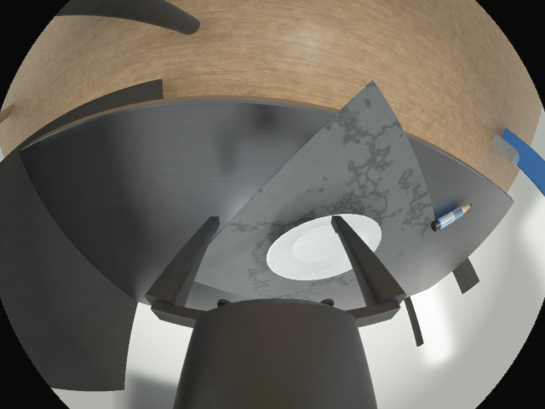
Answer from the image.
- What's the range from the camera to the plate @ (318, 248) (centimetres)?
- Depth: 23.3 centimeters.
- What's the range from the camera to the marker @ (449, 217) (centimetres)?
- Depth: 20.1 centimeters.
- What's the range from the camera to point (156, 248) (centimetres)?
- Depth: 23.6 centimeters.
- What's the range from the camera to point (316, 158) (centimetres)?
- Depth: 14.7 centimeters.
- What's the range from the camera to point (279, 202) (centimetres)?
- Depth: 17.9 centimeters.
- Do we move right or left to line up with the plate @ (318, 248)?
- From what I can see, right.
